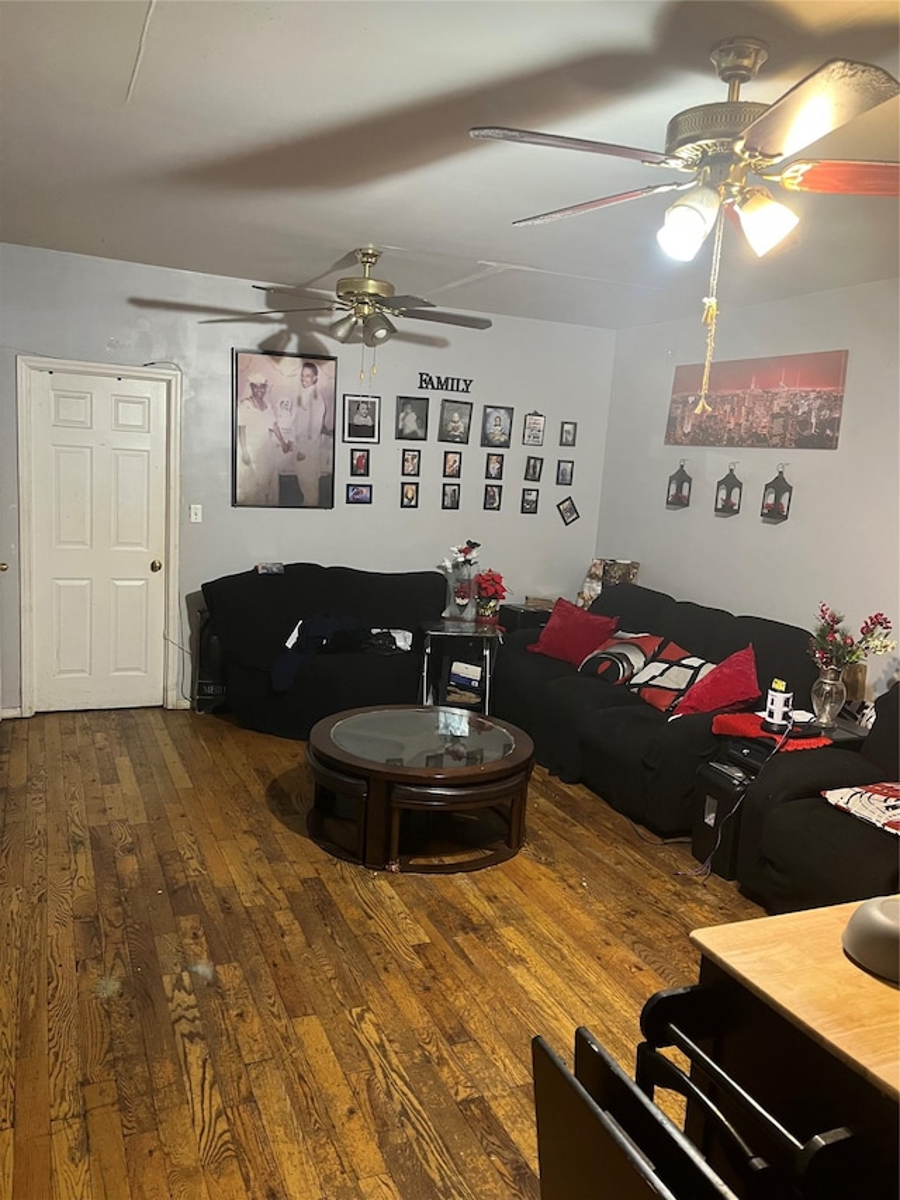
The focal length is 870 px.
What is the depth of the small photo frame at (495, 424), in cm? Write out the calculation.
Edge pixels: (497, 406), (497, 449)
True size across the line of sight ≈ 29.5 cm
Size in pixels = 449 − 406 = 43 px
Depth = focal length × true size / size in pixels = 870 × 29.5 / 43 = 596.9 cm
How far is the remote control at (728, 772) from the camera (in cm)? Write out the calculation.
Edge pixels: (711, 761), (744, 782)
True size across the line of sight ≈ 15.9 cm
Size in pixels = √((744 − 711)² + (782 − 761)²) = 39 px
Depth = focal length × true size / size in pixels = 870 × 15.9 / 39 = 354.7 cm
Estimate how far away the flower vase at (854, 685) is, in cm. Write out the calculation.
Edge pixels: (857, 663), (854, 703)
True size across the line of sight ≈ 18.9 cm
Size in pixels = √((857 − 854)² + (703 − 663)²) = 40 px
Depth = focal length × true size / size in pixels = 870 × 18.9 / 40 = 411.1 cm
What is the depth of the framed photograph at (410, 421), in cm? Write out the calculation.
Edge pixels: (412, 396), (412, 442)
True size across the line of sight ≈ 29.7 cm
Size in pixels = 442 − 396 = 46 px
Depth = focal length × true size / size in pixels = 870 × 29.7 / 46 = 561.7 cm
